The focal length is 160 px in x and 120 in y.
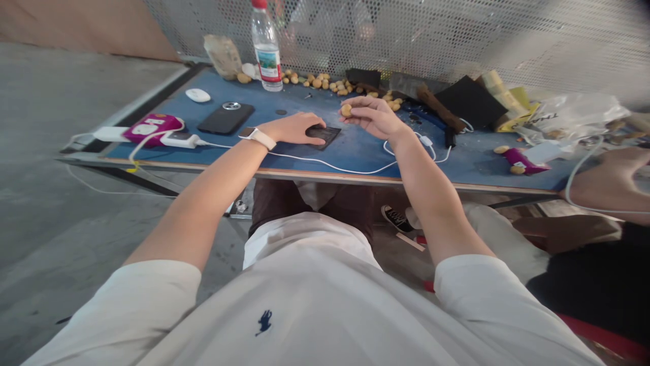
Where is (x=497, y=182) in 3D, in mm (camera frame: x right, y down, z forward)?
(444, -7, 401)

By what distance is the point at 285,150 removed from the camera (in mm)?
370

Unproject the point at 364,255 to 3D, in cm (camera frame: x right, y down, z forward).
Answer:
(10.6, 23.3, 39.5)

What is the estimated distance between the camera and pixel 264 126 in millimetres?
335

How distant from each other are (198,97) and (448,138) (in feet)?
2.322

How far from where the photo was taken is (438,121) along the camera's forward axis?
0.514 metres

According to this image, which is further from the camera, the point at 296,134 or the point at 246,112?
the point at 246,112

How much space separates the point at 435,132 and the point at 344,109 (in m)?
0.350

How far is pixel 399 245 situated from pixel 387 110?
1101 mm

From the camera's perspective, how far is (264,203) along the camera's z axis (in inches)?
21.49

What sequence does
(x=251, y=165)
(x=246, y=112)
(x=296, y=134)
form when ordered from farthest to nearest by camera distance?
(x=246, y=112), (x=296, y=134), (x=251, y=165)

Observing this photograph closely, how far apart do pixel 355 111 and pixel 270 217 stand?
1.481 feet

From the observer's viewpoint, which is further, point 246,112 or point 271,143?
point 246,112

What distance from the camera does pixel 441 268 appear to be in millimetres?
245

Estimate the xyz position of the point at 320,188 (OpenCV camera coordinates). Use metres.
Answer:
(-0.011, 0.034, 1.209)

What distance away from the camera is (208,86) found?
19.17 inches

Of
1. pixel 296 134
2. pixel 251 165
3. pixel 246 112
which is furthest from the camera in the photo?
pixel 246 112

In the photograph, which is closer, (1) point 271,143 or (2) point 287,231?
(1) point 271,143

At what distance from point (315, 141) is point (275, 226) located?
0.339 metres

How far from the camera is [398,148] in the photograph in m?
0.343

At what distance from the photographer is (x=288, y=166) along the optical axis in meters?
0.352

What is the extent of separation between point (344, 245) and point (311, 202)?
77.7 cm

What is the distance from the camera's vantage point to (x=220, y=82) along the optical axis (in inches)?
19.95
